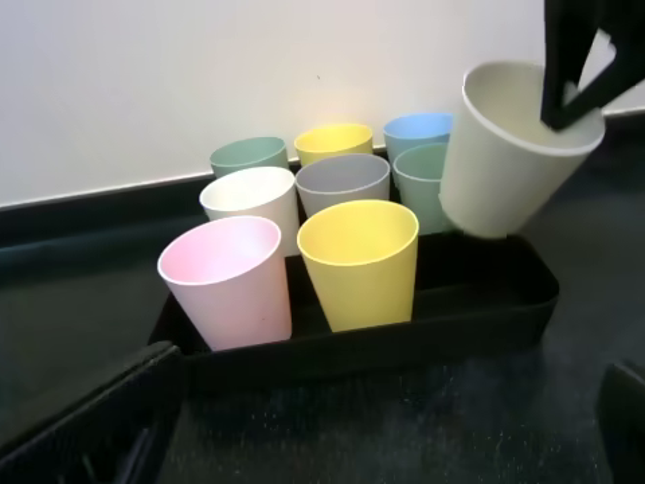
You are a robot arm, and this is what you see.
Q1. If the picture were mirrored vertically, on which side of the white cup at 512,153 would the pink cup at 222,281 show up, left or right?
A1. Left

Q2. If the white cup at 512,153 were nudged slightly to the left from the camera's view, would the white cup at 512,153 and the pink cup at 222,281 end up closer together or further apart?
A2. Closer together

